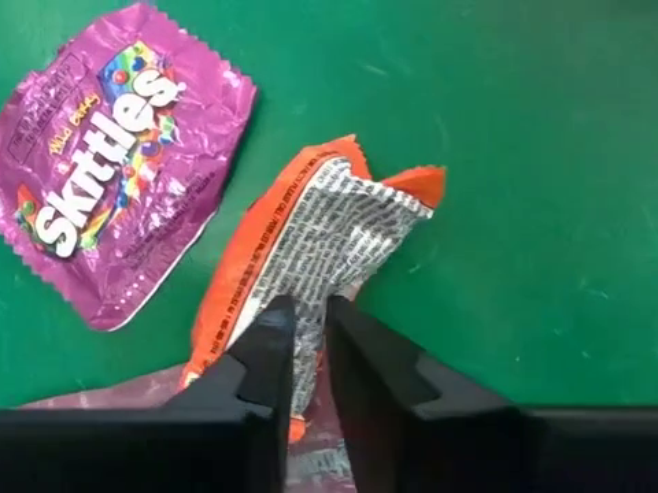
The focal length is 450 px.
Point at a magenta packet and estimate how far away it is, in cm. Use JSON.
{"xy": [91, 173], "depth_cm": 12.2}
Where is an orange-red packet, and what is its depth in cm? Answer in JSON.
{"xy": [331, 219], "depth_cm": 10.0}
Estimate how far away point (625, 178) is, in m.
0.105
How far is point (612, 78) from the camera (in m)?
0.107
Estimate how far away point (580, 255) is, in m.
0.106
